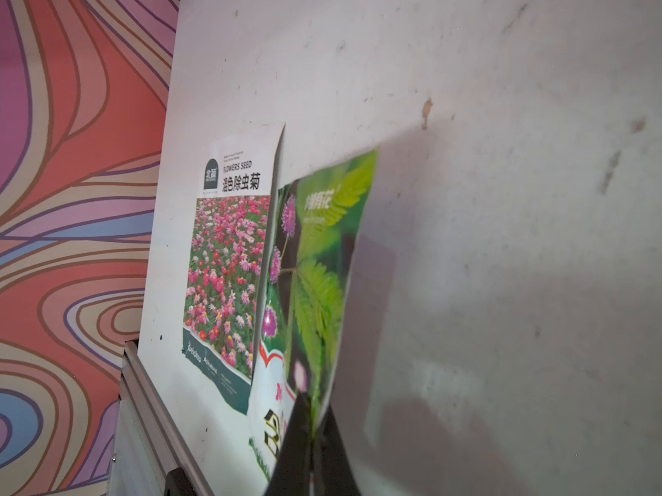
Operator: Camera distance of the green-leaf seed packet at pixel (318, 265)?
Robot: 98 mm
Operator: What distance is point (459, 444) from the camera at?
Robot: 91 mm
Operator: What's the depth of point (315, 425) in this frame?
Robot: 76 mm
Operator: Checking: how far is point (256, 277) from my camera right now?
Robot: 170 mm
